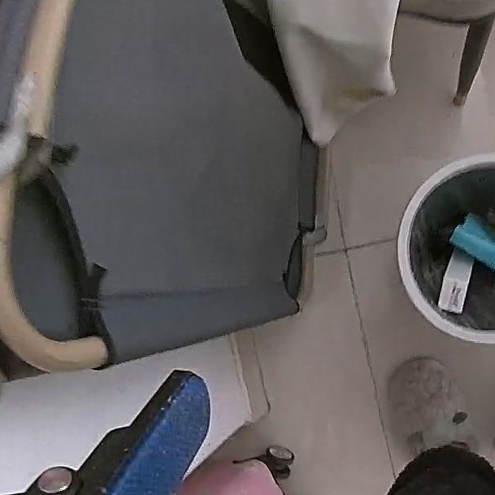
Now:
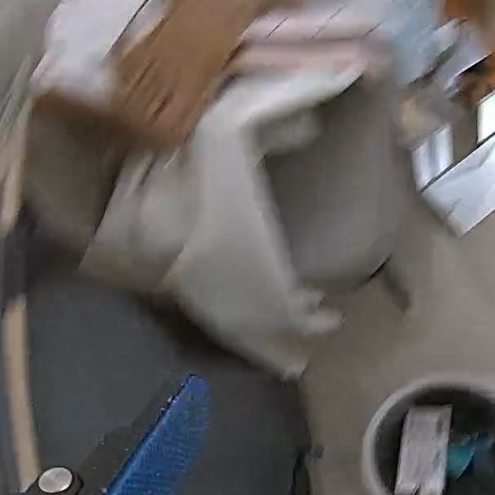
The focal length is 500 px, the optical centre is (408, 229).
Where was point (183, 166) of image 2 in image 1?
out of view
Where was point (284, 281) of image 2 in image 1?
out of view
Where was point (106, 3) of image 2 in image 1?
out of view
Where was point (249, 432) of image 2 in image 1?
[271, 175]
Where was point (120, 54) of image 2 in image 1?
out of view
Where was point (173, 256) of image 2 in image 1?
out of view
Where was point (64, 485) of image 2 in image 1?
on the gripper
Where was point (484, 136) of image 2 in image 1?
out of view
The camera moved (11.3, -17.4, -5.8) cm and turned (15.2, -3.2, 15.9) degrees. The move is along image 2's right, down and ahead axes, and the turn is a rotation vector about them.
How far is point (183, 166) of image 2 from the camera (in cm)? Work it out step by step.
Match in image 1: out of view, so can't triangulate
Depth ~ 54.1 cm
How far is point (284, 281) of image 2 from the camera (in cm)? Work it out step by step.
Match in image 1: out of view, so can't triangulate
Depth ~ 59.3 cm
